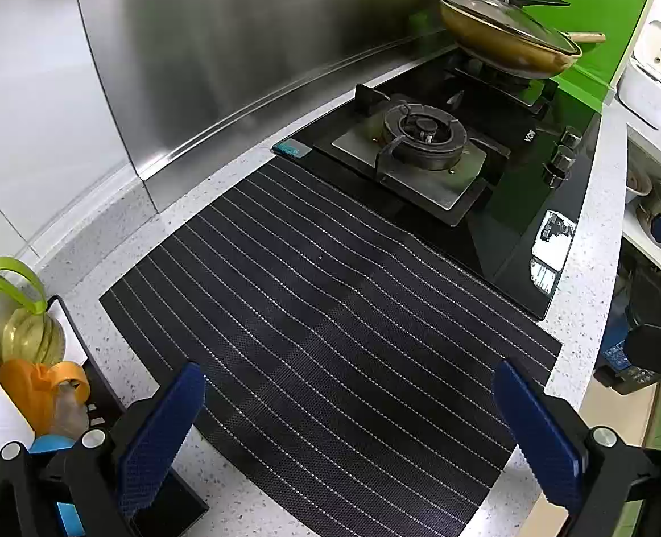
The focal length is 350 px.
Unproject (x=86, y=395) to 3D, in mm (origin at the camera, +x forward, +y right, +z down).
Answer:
(250, -228, 117)

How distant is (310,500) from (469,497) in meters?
0.141

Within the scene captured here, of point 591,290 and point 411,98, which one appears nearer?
point 591,290

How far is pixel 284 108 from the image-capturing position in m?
0.482

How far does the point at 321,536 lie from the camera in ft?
0.753

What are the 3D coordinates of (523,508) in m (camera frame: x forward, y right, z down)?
(0.233, 0.177, 0.227)

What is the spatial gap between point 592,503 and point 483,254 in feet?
1.210

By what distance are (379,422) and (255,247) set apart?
22.6 cm

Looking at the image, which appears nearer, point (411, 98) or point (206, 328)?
point (206, 328)

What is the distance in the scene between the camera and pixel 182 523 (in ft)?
0.732

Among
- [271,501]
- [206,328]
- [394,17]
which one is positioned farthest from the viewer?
[394,17]

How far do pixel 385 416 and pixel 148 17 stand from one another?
44.8 centimetres

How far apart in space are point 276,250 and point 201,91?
21.6 centimetres

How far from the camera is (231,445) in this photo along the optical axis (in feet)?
0.886

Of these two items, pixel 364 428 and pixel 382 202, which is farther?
pixel 382 202

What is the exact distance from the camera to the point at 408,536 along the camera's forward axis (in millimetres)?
228

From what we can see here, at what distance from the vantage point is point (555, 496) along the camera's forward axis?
5.9 cm

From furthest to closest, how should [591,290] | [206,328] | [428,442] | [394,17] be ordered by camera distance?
1. [394,17]
2. [591,290]
3. [206,328]
4. [428,442]

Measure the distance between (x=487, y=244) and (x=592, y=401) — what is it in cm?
115.9

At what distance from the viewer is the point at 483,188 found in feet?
1.422

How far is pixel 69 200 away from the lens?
299mm

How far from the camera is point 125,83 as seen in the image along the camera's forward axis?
0.277m

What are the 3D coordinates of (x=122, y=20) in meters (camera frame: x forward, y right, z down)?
(0.226, -0.203, -0.235)
